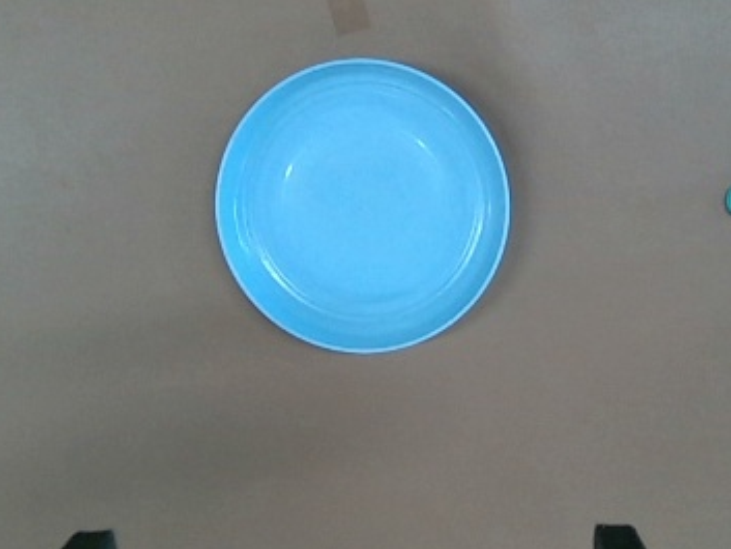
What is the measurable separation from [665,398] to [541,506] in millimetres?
119

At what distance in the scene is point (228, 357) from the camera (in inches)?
23.09

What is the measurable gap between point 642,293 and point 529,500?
6.76 inches

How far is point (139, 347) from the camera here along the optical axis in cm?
59.1

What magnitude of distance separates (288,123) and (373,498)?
0.277 m

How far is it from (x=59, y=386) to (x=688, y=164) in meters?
0.476

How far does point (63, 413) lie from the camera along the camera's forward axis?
605mm

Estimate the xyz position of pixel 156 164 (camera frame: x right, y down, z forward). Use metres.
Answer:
(-0.146, -0.077, 0.567)

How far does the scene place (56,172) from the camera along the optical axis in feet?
1.884

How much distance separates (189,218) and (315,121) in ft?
0.374

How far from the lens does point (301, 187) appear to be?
553mm

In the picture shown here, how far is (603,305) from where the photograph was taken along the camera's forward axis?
556 mm

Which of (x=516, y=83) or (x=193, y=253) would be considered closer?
(x=516, y=83)

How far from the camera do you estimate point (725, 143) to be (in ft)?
1.737

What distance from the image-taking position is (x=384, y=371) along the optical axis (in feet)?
1.896

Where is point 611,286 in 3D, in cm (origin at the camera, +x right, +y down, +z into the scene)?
(17.2, 0.8, 55.3)

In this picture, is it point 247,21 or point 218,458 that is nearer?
point 247,21

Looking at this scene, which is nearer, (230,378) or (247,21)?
(247,21)

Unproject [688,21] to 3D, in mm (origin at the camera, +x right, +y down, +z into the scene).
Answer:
(216, -169, 518)

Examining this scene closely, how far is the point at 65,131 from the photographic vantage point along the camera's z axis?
569 mm

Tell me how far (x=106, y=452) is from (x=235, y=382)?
112mm
